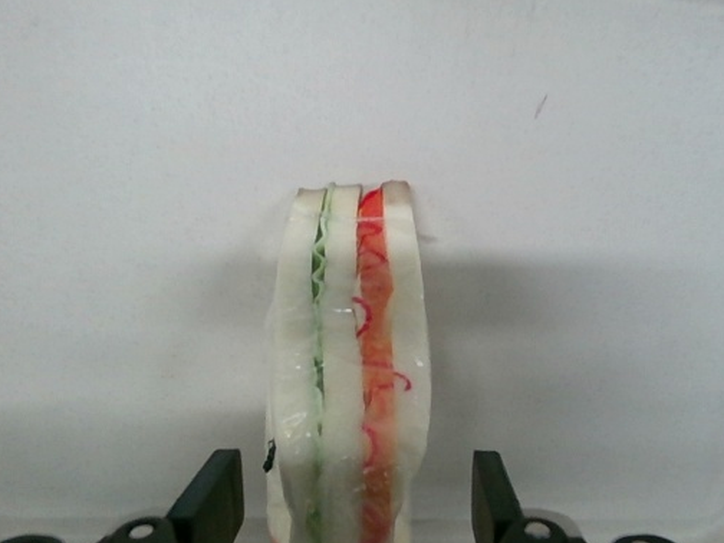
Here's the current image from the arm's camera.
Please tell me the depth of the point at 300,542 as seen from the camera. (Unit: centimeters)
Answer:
about 15.4cm
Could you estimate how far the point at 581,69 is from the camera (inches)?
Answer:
about 8.7in
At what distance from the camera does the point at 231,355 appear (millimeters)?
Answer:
about 235mm
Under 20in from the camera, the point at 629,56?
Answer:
yep
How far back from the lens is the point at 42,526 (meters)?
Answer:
about 0.243m
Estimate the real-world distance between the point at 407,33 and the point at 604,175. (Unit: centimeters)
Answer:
about 9.9cm
